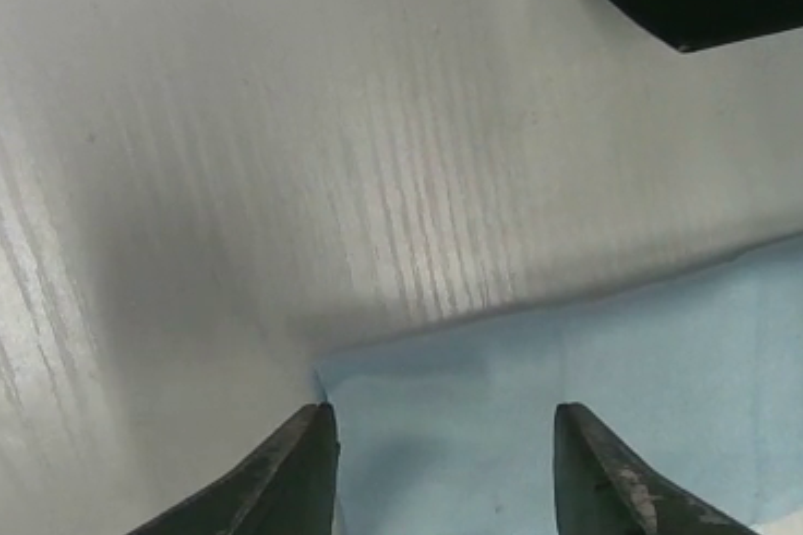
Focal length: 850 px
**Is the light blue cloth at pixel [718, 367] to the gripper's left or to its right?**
right

